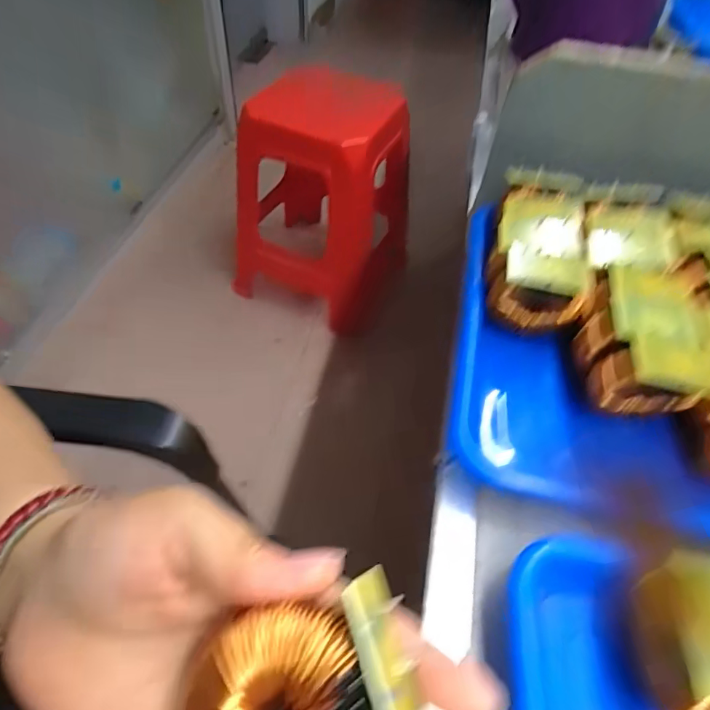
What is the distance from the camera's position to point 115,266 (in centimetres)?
139.0

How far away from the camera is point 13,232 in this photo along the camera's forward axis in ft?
4.299

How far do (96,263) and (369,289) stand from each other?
0.772m

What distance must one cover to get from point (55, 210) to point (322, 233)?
73.2 cm

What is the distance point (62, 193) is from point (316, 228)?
683mm

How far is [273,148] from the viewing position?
100.7cm

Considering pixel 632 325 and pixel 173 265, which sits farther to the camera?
pixel 173 265

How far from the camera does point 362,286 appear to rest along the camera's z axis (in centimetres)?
125.7

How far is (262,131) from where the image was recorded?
1029 mm

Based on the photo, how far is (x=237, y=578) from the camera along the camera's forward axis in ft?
0.463

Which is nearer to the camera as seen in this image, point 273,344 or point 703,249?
point 703,249

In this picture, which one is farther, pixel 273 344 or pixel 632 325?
pixel 273 344

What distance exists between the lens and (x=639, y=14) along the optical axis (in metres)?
0.533

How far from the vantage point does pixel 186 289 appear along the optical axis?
1379 mm

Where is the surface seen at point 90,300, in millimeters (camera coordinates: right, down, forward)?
(-747, -153, 1409)

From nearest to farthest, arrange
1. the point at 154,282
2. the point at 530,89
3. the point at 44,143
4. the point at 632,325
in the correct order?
the point at 632,325 → the point at 530,89 → the point at 44,143 → the point at 154,282

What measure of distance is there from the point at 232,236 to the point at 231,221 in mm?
43

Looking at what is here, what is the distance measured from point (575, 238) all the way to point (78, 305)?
142.0cm

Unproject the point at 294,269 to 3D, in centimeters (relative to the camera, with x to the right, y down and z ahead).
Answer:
(-15.4, -21.7, 126.4)

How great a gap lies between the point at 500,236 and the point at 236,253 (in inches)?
40.31

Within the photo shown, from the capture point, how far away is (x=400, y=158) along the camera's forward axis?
1.301 meters

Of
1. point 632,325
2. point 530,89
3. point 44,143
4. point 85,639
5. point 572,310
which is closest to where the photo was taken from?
point 85,639

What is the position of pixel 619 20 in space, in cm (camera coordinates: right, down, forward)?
(28.6, -36.1, 53.9)
